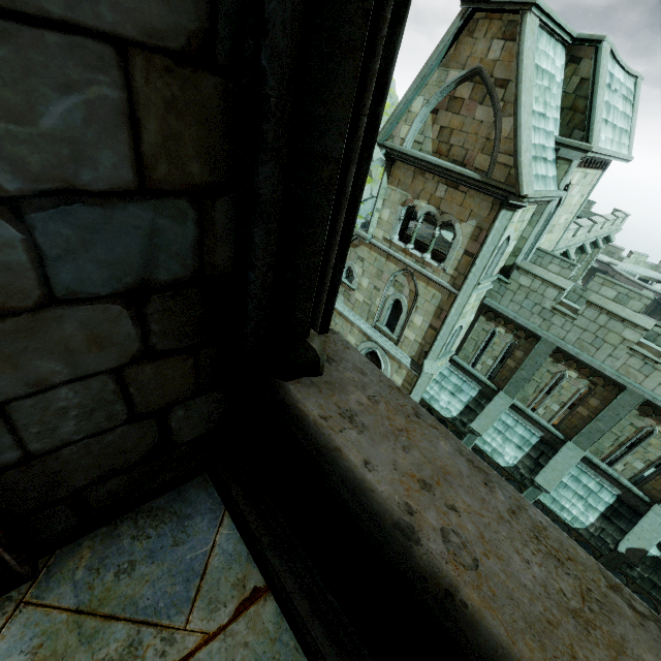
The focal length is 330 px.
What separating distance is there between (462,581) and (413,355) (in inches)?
622

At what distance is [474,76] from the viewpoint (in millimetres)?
10992

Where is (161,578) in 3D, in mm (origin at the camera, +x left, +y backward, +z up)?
(800, -1565, -1177)

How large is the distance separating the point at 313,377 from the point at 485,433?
17.0 metres

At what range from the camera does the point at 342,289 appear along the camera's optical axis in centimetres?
1902

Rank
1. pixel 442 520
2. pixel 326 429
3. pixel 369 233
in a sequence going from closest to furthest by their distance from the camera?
1. pixel 442 520
2. pixel 326 429
3. pixel 369 233

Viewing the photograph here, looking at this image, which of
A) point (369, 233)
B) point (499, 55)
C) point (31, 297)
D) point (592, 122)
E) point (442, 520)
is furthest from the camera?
point (369, 233)

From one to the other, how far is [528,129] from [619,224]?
25.0 meters

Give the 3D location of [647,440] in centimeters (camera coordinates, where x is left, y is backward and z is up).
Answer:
(-1170, -1221, -406)

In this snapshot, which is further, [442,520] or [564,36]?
[564,36]

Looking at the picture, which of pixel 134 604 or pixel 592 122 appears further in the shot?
pixel 592 122

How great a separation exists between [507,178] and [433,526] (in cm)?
1260

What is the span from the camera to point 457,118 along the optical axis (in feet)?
39.0

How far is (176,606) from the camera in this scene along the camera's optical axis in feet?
4.92

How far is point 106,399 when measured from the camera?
1.27 m

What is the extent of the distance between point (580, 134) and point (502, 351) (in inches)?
346

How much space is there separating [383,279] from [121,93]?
635 inches

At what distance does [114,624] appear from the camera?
142cm

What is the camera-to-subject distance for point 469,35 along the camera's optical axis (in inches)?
420

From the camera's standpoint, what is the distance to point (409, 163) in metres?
13.7

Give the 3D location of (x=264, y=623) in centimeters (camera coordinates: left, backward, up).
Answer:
(30, -151, -134)

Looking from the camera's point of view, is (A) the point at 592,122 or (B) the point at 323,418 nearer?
(B) the point at 323,418

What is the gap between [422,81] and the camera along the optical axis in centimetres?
1190
